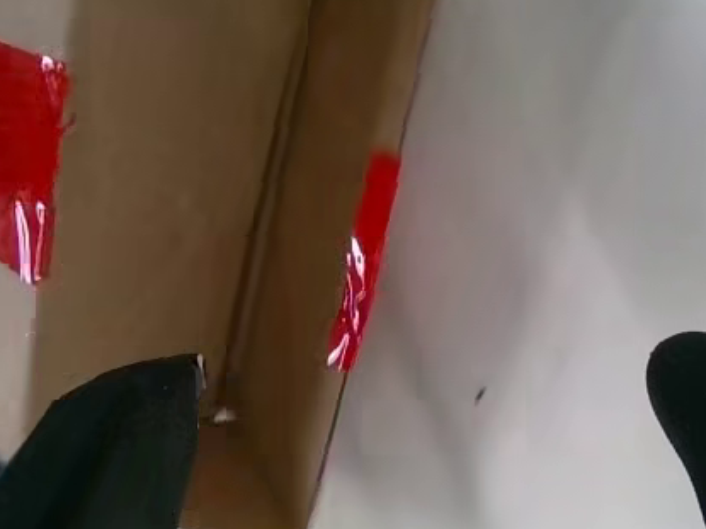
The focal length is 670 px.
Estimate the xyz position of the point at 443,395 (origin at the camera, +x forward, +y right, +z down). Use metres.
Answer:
(0.173, 0.023, 0.034)

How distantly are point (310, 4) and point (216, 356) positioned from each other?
84 mm

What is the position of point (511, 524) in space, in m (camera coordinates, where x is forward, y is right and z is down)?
(0.161, 0.039, 0.065)

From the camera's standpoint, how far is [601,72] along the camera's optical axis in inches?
5.62

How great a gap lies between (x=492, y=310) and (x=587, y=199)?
0.035m

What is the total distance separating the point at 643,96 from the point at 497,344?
6.5cm

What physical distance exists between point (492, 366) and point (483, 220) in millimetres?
36

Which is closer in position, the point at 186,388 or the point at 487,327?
the point at 186,388

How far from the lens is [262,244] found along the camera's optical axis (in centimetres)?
17.0

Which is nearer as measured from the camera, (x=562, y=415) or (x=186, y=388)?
(x=186, y=388)

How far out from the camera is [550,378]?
15.3 cm

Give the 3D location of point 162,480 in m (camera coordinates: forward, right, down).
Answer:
(0.082, -0.023, 0.026)

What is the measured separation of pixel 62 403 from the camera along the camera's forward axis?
3.01 inches

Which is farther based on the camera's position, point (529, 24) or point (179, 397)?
point (529, 24)

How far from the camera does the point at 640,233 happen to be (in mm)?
139

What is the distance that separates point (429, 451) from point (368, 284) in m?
0.059

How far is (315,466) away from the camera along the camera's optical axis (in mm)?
147

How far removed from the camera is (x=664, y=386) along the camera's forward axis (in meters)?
0.093

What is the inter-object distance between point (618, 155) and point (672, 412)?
68 millimetres

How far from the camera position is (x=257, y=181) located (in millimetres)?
166

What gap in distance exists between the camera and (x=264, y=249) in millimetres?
170
